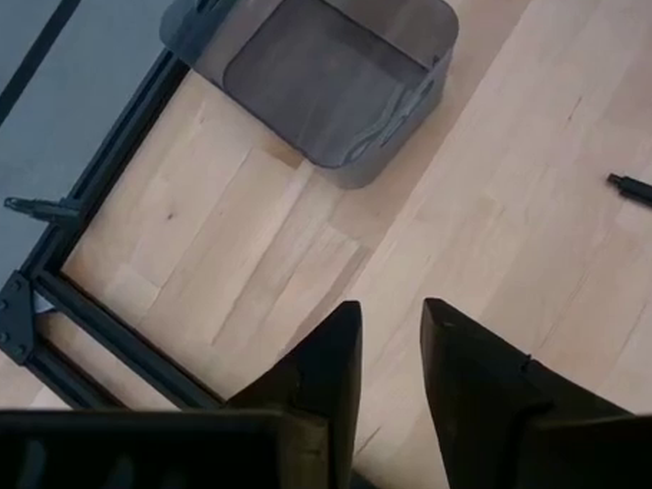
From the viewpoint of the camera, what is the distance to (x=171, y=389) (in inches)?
14.42

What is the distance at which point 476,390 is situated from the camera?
6.8cm

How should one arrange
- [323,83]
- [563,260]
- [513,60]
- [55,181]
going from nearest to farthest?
[563,260]
[513,60]
[323,83]
[55,181]

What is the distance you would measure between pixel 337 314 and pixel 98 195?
0.391m

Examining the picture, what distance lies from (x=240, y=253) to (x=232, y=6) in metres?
0.233

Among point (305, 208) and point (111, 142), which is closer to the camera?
point (305, 208)

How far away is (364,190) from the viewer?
1.231 feet

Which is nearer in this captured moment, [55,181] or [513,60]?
[513,60]

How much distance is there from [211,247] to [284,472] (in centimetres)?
37.3

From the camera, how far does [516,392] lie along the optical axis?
0.204ft

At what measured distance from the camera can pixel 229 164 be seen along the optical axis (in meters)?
0.407

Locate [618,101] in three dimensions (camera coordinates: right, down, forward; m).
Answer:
(0.221, -0.109, 0.339)

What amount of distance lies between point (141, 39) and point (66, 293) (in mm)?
1405

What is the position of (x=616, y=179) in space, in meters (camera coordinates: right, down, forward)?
(0.211, -0.047, 0.326)

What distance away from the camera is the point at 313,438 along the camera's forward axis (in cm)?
5.1

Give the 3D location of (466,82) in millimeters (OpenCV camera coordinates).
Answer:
(114, -131, 369)

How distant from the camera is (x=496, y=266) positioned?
1.120 ft

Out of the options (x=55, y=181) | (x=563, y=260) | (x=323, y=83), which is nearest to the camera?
(x=563, y=260)

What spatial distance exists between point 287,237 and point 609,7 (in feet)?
1.029

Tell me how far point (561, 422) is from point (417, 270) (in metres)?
0.305

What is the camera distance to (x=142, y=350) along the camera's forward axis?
37.9cm

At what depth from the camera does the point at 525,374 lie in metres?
0.067

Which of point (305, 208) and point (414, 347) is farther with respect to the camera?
point (305, 208)
